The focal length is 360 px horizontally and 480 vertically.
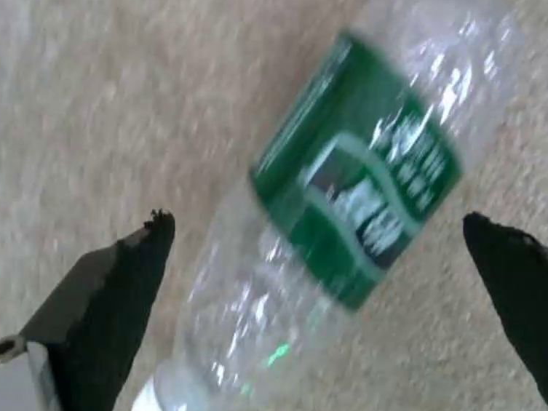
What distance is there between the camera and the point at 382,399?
6.94 inches

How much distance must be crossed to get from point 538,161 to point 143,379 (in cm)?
21.1

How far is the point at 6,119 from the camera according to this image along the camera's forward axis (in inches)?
6.79

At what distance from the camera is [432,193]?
0.366ft

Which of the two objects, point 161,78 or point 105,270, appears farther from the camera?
point 161,78

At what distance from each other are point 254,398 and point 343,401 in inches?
1.80

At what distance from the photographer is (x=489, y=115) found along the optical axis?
6.47 inches

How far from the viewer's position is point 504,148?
6.53 inches

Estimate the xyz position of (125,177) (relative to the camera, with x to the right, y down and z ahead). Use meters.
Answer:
(-0.070, -0.010, 0.172)

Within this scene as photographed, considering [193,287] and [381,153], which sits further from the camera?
[193,287]

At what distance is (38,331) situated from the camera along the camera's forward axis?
0.07 metres

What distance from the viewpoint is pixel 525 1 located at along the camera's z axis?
162 mm

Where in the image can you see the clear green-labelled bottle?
[336, 203]

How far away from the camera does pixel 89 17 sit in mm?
168

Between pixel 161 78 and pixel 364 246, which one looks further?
pixel 161 78

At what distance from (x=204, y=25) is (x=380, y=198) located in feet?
0.34

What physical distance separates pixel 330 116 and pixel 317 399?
0.12 m

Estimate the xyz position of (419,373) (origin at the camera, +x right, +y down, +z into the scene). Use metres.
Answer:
(0.074, 0.064, 0.175)
